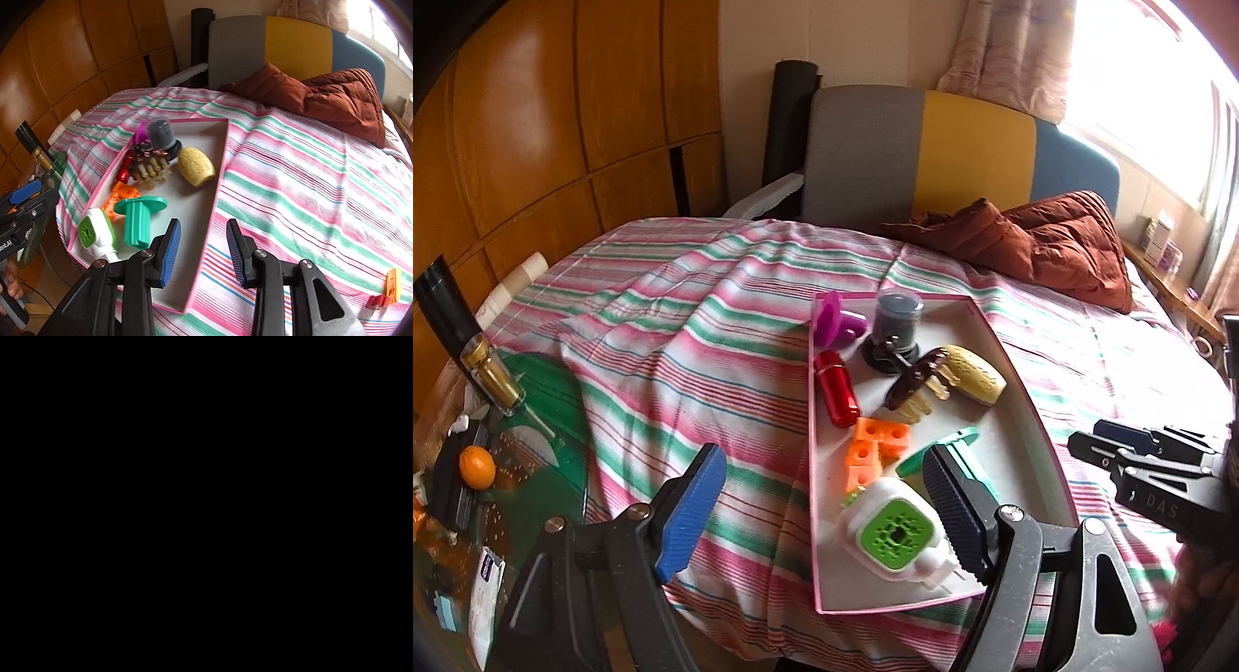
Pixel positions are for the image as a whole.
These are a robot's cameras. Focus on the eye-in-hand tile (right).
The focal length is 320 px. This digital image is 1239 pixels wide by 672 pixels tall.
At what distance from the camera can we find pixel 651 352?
331 mm

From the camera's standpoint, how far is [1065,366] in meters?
0.307

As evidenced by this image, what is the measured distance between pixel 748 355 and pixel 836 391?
0.116 metres

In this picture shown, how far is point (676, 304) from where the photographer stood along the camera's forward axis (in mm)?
402

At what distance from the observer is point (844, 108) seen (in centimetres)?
81.2

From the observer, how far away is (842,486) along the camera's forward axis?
224mm

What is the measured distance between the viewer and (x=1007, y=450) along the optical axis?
0.758 ft

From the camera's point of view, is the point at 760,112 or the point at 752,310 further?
the point at 760,112

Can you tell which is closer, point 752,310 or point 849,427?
point 849,427

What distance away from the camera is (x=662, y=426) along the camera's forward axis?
0.257 metres

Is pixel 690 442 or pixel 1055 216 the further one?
pixel 1055 216

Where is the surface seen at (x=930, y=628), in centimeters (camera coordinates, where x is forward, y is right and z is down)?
(14.5, 6.7, 17.0)

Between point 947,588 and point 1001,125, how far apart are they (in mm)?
1085

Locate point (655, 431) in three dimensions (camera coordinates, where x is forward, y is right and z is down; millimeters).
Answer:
(255, -152, 61)

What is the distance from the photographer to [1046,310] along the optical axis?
0.387m

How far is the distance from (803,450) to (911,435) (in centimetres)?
8.7

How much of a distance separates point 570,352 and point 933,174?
3.400 feet
